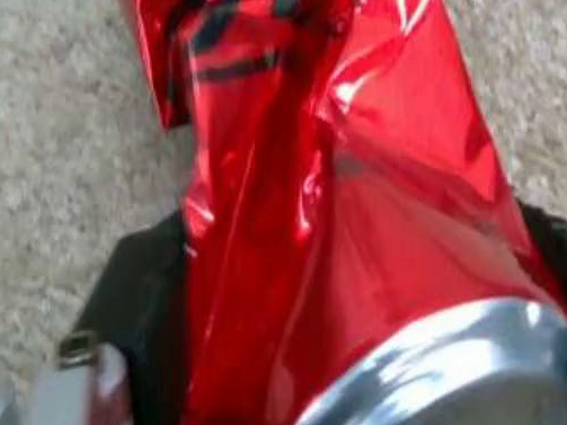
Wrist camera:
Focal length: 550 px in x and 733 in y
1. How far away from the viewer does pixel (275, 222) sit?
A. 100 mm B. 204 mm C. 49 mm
A
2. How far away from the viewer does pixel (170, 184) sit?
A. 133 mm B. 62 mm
A
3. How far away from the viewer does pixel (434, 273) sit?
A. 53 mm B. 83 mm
B
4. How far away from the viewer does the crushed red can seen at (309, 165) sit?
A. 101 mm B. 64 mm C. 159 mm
A
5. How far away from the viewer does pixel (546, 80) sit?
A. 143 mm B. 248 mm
A
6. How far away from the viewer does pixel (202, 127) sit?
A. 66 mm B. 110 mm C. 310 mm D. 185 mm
B
